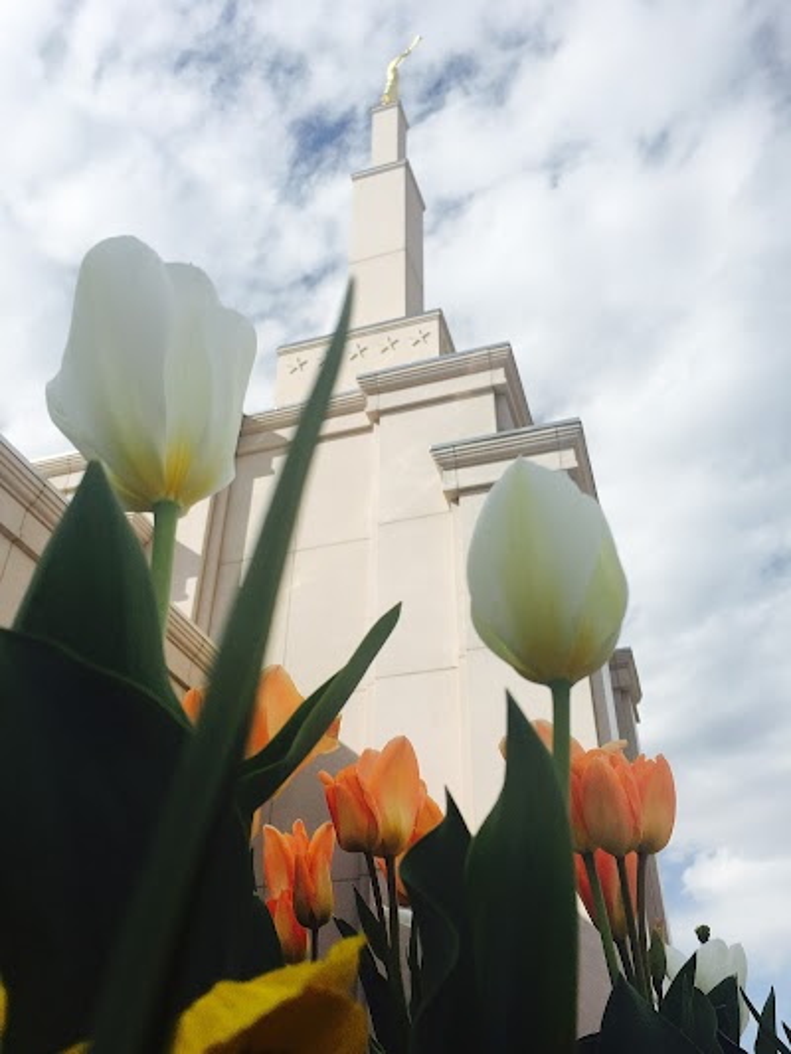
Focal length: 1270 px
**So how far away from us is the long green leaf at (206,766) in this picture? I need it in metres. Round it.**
about 0.28m

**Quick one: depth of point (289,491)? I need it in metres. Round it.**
about 0.29m

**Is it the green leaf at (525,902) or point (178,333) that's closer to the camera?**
the green leaf at (525,902)

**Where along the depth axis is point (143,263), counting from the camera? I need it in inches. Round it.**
about 19in

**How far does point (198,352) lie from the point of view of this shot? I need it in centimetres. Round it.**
about 50cm

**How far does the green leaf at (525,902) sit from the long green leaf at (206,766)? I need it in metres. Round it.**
about 0.16m

